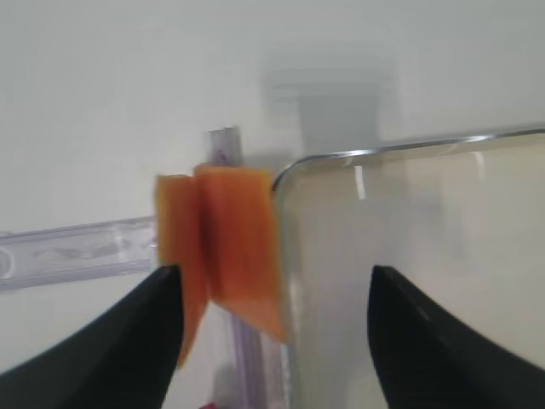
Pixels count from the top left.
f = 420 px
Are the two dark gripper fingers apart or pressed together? The two dark fingers are apart, with a gap between them.
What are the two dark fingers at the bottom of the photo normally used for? Gripping and holding objects
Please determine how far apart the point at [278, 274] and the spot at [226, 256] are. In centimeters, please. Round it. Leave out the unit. 4
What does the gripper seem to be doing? It seems to be reaching toward the orange piece and the rim of the pale container, perhaps to pick something up or move it.
